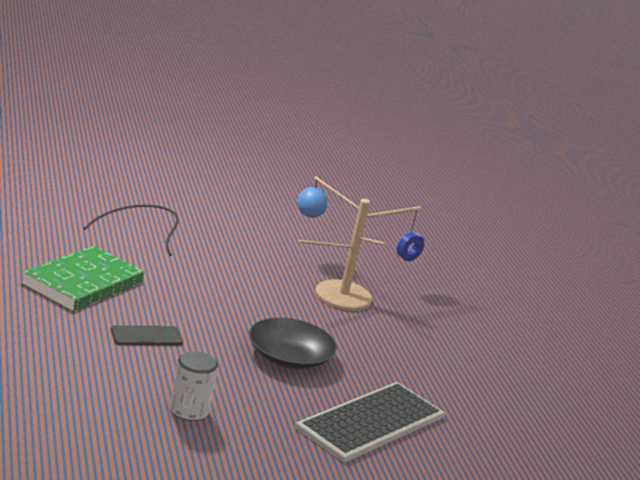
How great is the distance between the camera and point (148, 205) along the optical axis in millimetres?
3210

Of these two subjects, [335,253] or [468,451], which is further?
[335,253]

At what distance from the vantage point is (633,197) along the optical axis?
13.086 feet

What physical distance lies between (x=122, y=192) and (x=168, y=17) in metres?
1.652

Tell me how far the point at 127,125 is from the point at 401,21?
6.573 feet

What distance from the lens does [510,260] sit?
336.0 centimetres

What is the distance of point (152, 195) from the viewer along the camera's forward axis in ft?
10.769

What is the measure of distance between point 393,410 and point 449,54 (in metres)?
2.769

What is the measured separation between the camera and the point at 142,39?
4453 mm

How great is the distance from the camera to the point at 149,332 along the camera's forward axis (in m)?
2.640

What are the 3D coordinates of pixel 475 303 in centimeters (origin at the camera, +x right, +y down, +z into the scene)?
(37.0, 15.1, 308.6)

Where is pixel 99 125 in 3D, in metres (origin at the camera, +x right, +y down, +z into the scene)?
(-0.620, -0.322, 3.646)

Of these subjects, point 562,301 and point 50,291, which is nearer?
point 50,291

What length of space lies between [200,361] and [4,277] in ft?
1.962

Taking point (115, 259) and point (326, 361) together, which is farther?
point (115, 259)

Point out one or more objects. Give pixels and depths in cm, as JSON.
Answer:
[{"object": "bowl", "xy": [292, 342], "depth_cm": 272.8}, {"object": "phone", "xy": [146, 335], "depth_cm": 262.7}]

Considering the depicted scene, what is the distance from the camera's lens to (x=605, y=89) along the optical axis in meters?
5.059

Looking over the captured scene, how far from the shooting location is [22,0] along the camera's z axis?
15.052 ft
